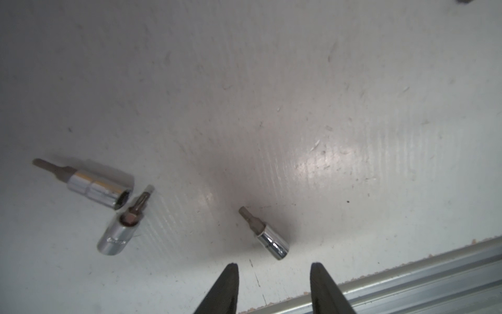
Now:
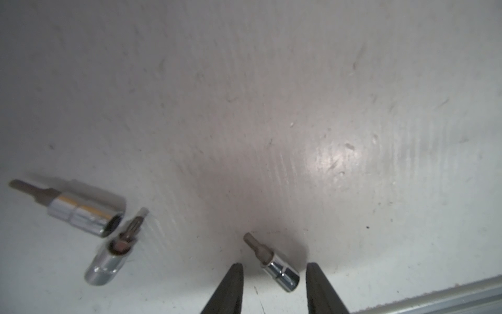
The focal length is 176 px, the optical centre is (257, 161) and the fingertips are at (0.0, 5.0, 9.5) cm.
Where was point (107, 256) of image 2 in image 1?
[118, 227]
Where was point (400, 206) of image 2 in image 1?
[375, 182]
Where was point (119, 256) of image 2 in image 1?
[129, 227]
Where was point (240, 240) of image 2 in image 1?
[235, 213]
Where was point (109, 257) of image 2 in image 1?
[120, 228]
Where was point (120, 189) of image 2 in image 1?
[129, 168]
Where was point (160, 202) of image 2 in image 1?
[165, 180]
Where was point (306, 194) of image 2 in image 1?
[293, 171]
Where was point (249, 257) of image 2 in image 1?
[244, 230]
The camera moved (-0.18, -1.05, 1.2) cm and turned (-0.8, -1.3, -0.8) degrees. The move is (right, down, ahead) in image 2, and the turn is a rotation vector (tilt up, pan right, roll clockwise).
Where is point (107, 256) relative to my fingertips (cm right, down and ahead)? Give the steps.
Match in image 1: (118, 227)
Lens distortion: small
Without the rotation = (118, 227) rotated by (0.8, 1.3, 0.8) degrees = (124, 221)
Disparity in y = 221 - 256 = -35 px
Pixels from centre = 221 - 161 = 60 px
Depth = (focal length * move down - pixels from centre * move ahead) / disparity = (176 * (-1.05) - 60 * 1.2) / (-35) = (-184.8 - 72) / (-35) = -256.8 / (-35) = 7.3 cm
Right of the camera ≈ -6.3 cm
Down from the camera ≈ 3.7 cm
Offset = (right, down, depth) - fingertips = (-6.3, 3.7, 7.3) - (0.0, 5.0, 9.5) = (-6.3, -1.3, -2.2) cm
Between the fingers? no
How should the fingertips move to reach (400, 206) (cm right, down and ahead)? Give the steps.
Match in image 1: (375, 182)
Lens distortion: small
Without the rotation = (375, 182) rotated by (0.8, 1.3, 0.8) degrees = (380, 182)
Disparity in y = 182 - 206 = -24 px
Pixels from centre = 182 - 161 = 21 px
Depth = (focal length * move down - pixels from centre * move ahead) / disparity = (176 * (-1.05) - 21 * 1.2) / (-24) = (-184.8 - 25.2) / (-24) = -210 / (-24) = 8.8 cm
Right of the camera ≈ 7.1 cm
Down from the camera ≈ 2.0 cm
Offset = (right, down, depth) - fingertips = (7.1, 2.0, 8.8) - (0.0, 5.0, 9.5) = (7.1, -3.0, -0.7) cm
Between the fingers? no
